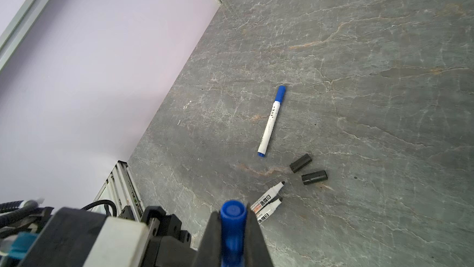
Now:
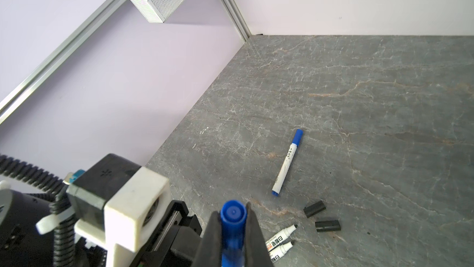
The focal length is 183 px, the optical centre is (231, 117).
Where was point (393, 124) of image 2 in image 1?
[378, 62]
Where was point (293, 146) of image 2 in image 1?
[276, 103]
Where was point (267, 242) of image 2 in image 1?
[256, 204]
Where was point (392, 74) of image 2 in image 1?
[377, 8]
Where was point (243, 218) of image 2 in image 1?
on the gripper
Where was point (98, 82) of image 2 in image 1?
[62, 68]
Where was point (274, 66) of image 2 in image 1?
[252, 23]
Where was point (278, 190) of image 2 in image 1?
[263, 151]
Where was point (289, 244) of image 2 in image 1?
[277, 201]
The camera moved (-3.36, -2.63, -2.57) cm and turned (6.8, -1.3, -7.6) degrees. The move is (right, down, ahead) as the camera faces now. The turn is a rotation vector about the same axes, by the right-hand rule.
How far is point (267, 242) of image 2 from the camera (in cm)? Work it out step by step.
Match in image 1: (256, 204)
Lens distortion: small, but non-square pixels can throw off triangulation
Depth by eye ≈ 31.2 cm
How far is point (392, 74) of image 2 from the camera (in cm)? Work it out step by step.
Match in image 1: (377, 8)
Lens distortion: small, but non-square pixels can throw off triangulation
Depth by eye ≈ 36.1 cm
